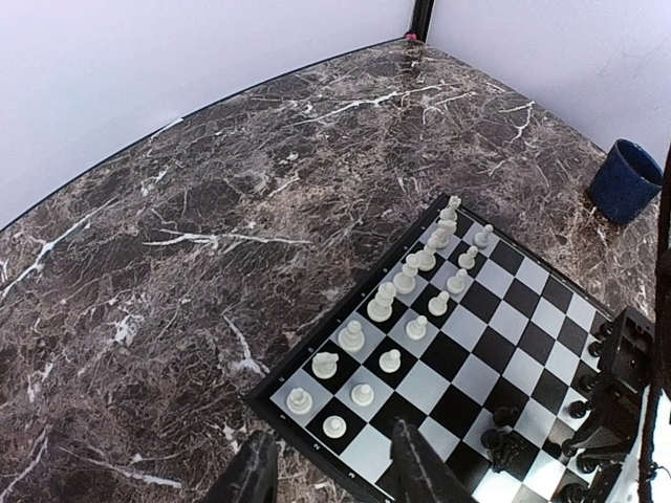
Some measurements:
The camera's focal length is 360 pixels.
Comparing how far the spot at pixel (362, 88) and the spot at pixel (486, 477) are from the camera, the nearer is the spot at pixel (486, 477).
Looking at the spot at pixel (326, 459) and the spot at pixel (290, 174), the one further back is the spot at pixel (290, 174).
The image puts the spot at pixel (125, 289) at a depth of 30.3 centimetres.
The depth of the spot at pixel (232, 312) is 29.7 centimetres.
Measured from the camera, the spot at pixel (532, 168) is 42.7 centimetres away.
